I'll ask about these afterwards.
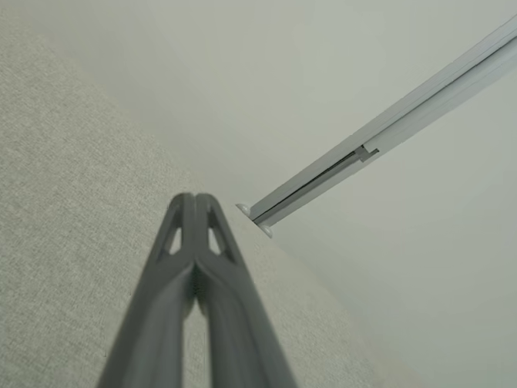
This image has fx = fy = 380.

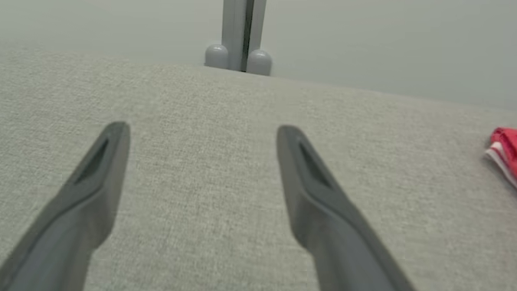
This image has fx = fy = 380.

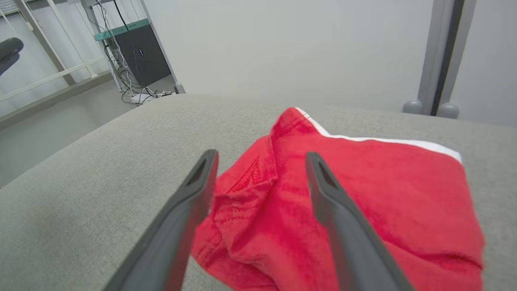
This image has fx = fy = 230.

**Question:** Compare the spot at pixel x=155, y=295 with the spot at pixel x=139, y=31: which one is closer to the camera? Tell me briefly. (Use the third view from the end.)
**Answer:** The spot at pixel x=155, y=295, by the look of it.

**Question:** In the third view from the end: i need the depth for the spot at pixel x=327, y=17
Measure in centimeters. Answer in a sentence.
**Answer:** It's about 60.4 centimeters away.

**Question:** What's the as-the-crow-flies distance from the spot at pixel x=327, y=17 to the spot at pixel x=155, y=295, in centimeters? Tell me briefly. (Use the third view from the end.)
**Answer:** Looks like 62.3 centimeters.

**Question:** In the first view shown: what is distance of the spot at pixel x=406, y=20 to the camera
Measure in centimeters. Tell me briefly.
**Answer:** About 60.8 centimeters from the camera.

